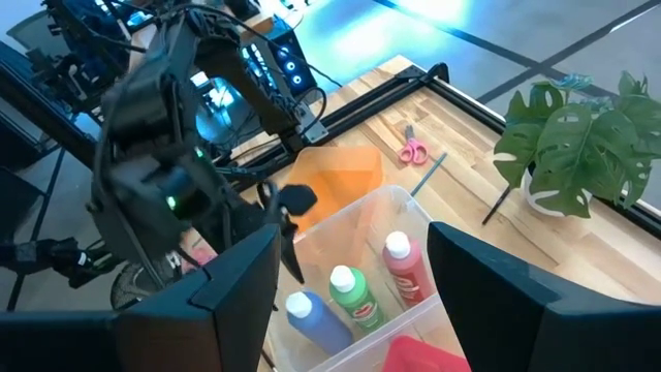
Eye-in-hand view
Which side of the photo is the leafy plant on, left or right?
Right.

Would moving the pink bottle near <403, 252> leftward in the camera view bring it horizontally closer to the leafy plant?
No.

